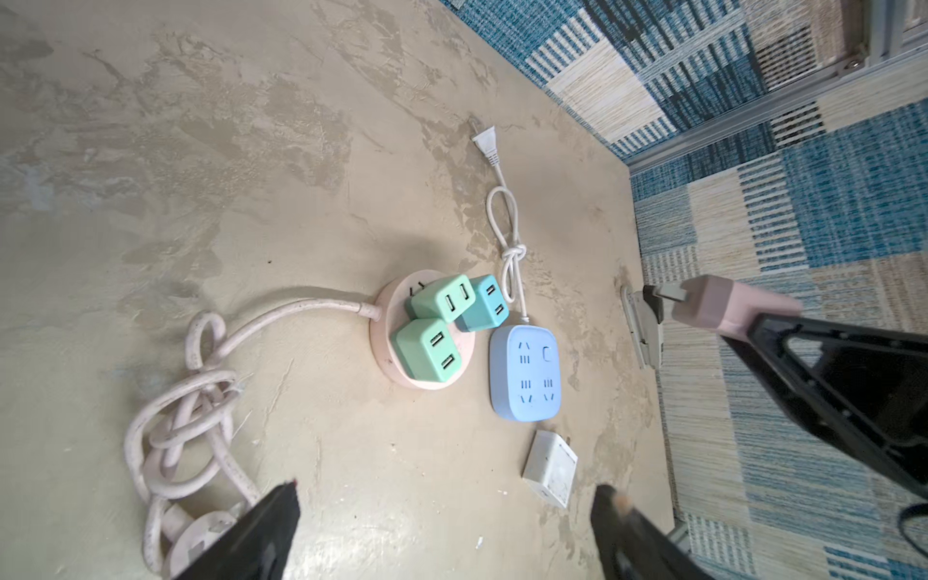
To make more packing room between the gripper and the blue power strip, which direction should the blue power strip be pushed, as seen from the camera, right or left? right
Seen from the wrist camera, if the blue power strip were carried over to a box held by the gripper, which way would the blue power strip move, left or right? left
